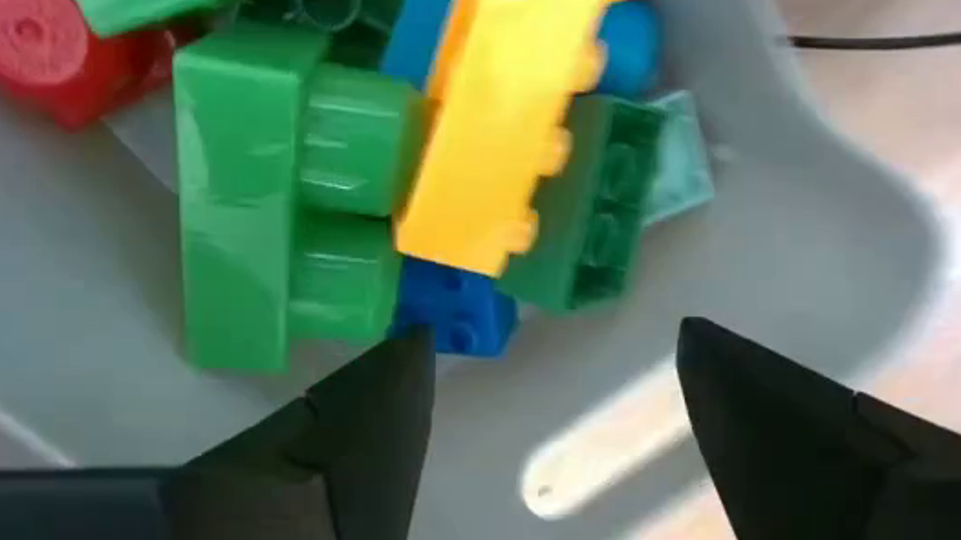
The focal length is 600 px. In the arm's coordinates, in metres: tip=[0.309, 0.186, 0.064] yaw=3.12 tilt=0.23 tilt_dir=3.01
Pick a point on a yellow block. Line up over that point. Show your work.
Yellow block: pixel (517, 74)
Where the gripper would land: (522, 285)
Offset right in the image ≈ -0.006 m
Offset up in the image ≈ 0.047 m
Image right, in the arm's axes = (cos(yaw), sin(yaw)) = (cos(3.12), sin(3.12)) = (-1.000, 0.022)
Image up, in the arm's axes = (-sin(yaw), cos(yaw)) = (-0.022, -1.000)
Move = offset right × image right + offset up × image up = -0.006 × (-1.000, 0.022) + 0.047 × (-0.022, -1.000) = (0.005, -0.047) m
New position = tip + move = (0.309, 0.186) + (0.005, -0.047) = (0.314, 0.139) m
Length of the move = √(0.005² + (-0.047)²) = 0.047 m
Lined up to begin with (within 0.02 m)? 0.047 ≥ 0.02, so no
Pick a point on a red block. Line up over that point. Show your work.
Red block: pixel (28, 32)
Where the gripper would land: (522, 285)
Offset right in the image ≈ -0.085 m
Offset up in the image ≈ 0.053 m
Image right, in the arm's axes = (cos(yaw), sin(yaw)) = (cos(3.12), sin(3.12)) = (-1.000, 0.022)
Image up, in the arm's axes = (-sin(yaw), cos(yaw)) = (-0.022, -1.000)
Move = offset right × image right + offset up × image up = -0.085 × (-1.000, 0.022) + 0.053 × (-0.022, -1.000) = (0.084, -0.055) m
New position = tip + move = (0.309, 0.186) + (0.084, -0.055) = (0.393, 0.131) m
Length of the move = √(0.084² + (-0.055)²) = 0.100 m
Lined up to begin with (within 0.02 m)? 0.100 ≥ 0.02, so no
